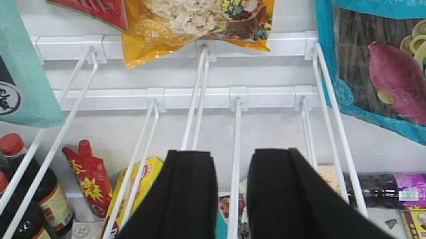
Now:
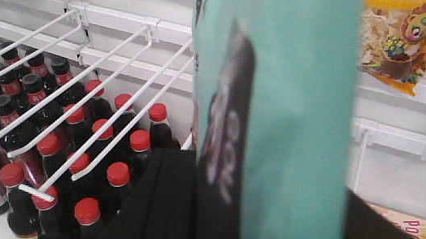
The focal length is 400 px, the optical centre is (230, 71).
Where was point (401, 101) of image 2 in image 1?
[261, 59]
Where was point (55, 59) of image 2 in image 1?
out of view
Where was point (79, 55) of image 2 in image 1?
out of view
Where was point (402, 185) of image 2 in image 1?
[288, 139]
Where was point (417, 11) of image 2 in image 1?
out of view
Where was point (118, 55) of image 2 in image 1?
out of view
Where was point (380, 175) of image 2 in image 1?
[266, 136]
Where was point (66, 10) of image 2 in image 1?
out of view
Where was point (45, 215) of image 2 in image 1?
out of view
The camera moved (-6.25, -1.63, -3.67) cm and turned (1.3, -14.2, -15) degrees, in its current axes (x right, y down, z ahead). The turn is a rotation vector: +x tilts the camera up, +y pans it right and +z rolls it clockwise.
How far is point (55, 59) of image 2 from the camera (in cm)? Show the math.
Same point in image 1: out of view, so can't triangulate
Depth ≈ 79.2 cm
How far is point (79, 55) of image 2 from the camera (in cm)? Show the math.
Same point in image 1: out of view, so can't triangulate
Depth ≈ 76.7 cm
